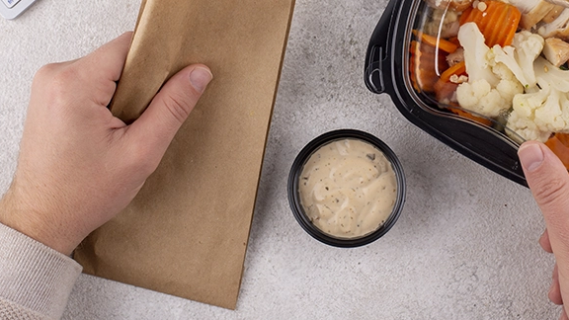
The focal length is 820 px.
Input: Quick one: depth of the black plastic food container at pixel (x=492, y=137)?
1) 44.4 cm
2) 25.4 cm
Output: 1) 44.4 cm
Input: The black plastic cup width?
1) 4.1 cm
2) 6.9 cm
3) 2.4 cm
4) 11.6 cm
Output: 2) 6.9 cm
